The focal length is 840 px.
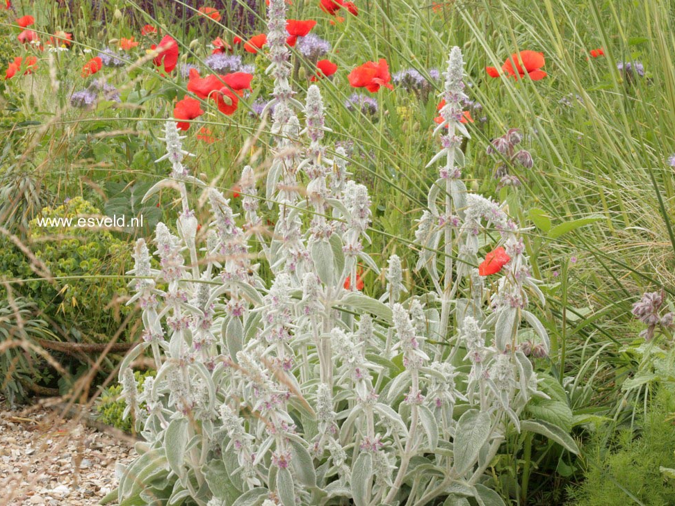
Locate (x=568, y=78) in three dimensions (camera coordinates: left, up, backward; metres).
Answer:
(-0.76, 0.57, -2.75)

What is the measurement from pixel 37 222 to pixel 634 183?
1892mm

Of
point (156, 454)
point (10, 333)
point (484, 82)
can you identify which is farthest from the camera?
point (484, 82)

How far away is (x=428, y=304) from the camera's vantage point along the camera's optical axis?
247cm

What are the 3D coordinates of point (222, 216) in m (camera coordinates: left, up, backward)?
(0.23, 0.07, -1.63)

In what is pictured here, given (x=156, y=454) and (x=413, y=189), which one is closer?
(x=156, y=454)

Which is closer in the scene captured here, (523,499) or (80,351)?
(523,499)

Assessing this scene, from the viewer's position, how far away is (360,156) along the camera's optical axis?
3.17 meters

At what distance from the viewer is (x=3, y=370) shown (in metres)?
2.50

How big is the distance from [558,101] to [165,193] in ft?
5.78

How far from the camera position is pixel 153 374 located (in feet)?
8.04

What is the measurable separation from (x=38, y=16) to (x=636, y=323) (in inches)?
170

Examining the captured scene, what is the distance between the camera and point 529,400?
6.02 ft

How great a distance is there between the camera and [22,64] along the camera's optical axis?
412 centimetres

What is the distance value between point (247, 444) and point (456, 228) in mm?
610

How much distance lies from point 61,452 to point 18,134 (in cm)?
122

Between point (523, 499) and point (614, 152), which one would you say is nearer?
point (523, 499)

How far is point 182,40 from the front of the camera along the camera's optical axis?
4752 millimetres

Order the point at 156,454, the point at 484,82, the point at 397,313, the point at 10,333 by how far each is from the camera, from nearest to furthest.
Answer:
the point at 397,313 < the point at 156,454 < the point at 10,333 < the point at 484,82

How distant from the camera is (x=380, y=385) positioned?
77.3 inches

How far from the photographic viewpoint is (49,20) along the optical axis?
466cm

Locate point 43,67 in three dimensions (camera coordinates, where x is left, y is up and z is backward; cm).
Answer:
(158, 100, -449)

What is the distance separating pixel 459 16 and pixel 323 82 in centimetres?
169
